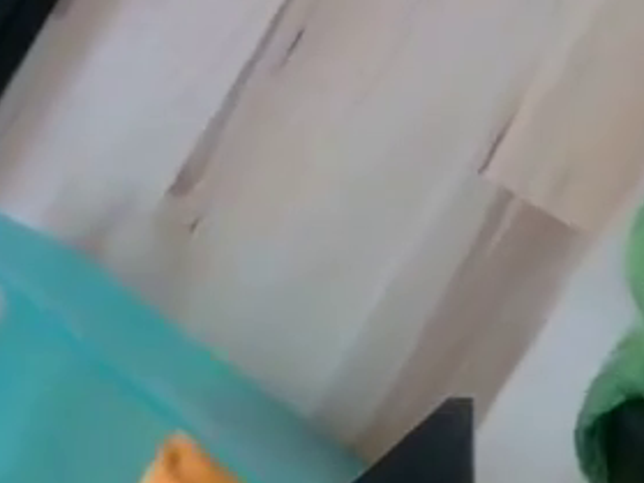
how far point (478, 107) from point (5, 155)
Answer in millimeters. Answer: 182 mm.
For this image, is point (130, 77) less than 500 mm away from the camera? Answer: Yes.
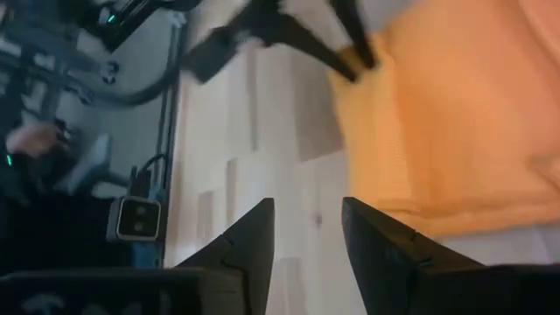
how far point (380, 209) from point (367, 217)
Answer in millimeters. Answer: 107 mm.
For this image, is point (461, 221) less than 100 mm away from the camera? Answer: No.
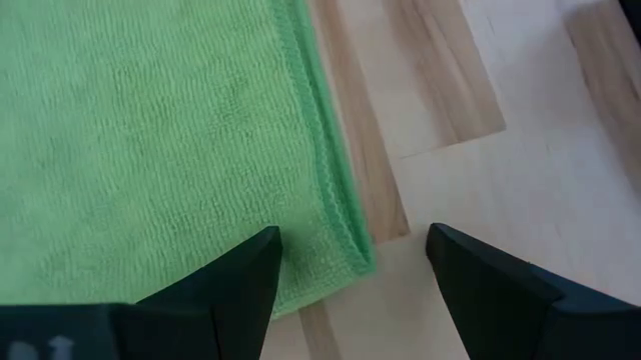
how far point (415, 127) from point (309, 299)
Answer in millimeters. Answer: 72 mm.
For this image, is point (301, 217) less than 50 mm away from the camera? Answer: No.
